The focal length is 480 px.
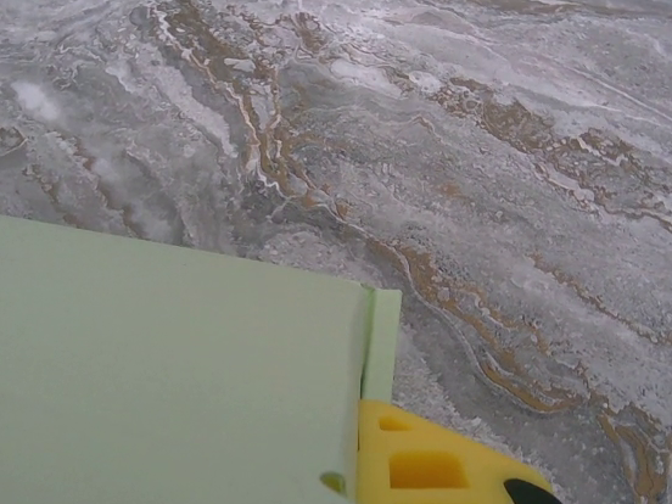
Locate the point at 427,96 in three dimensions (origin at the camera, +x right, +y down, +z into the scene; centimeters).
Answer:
(4.6, -7.7, 23.4)

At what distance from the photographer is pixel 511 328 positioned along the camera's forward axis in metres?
0.182

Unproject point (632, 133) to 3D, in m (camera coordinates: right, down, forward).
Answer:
(0.145, -0.058, 0.226)

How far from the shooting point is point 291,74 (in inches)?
9.36

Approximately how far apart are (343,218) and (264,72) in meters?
0.093

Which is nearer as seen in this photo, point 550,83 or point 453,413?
point 453,413

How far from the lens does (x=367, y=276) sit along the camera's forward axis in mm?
190

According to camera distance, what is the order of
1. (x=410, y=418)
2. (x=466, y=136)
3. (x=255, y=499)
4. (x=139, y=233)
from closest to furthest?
(x=255, y=499)
(x=410, y=418)
(x=139, y=233)
(x=466, y=136)

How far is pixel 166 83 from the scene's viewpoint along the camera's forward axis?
23.3cm

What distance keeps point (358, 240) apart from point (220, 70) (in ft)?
0.383

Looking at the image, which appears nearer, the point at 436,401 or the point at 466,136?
the point at 436,401

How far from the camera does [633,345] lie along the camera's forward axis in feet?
0.589

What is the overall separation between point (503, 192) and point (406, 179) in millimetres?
44

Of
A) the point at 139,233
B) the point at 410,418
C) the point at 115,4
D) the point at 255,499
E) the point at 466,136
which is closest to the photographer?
the point at 255,499

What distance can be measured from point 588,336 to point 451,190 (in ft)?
0.266

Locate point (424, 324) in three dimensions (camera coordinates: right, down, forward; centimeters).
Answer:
(3.4, 2.8, 18.2)

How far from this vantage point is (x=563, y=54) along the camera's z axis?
250 mm

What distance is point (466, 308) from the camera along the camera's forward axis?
185mm

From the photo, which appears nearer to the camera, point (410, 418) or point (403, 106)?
point (410, 418)

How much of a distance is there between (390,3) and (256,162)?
0.130 metres

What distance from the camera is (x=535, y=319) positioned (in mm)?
183

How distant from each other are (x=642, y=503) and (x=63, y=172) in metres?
0.257

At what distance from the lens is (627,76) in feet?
0.799
